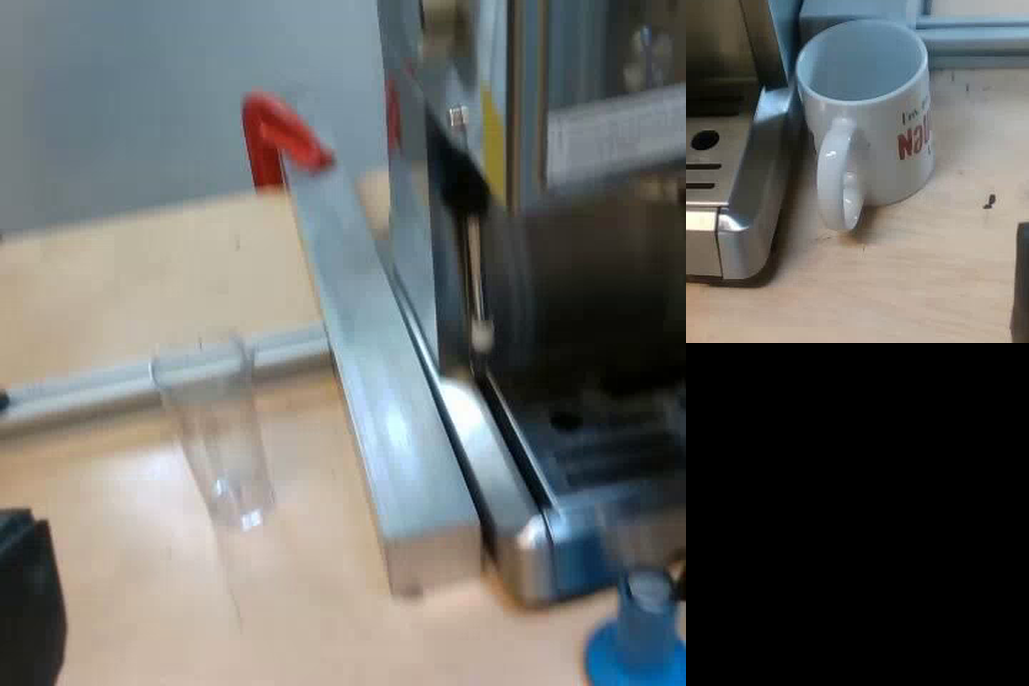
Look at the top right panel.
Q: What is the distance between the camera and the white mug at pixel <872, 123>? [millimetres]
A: Depth: 440 mm.
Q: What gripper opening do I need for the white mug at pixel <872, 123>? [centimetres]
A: I'd estimate 7.5 cm.
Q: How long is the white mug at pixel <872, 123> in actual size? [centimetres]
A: I'd put the white mug at pixel <872, 123> at 12.1 cm.
